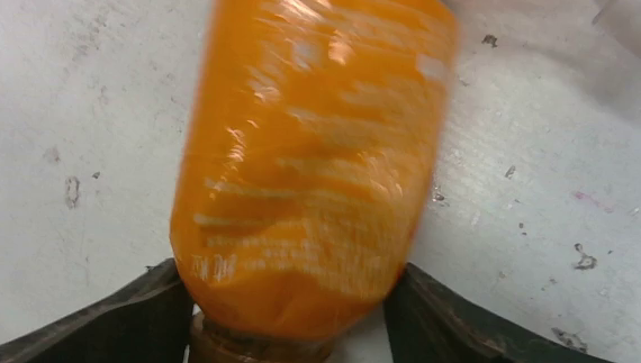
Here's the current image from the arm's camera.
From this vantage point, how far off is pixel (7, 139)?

Approximately 18.5 cm

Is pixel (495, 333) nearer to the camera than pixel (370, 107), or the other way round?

Pixel (495, 333)

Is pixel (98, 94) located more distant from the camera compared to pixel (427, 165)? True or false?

True

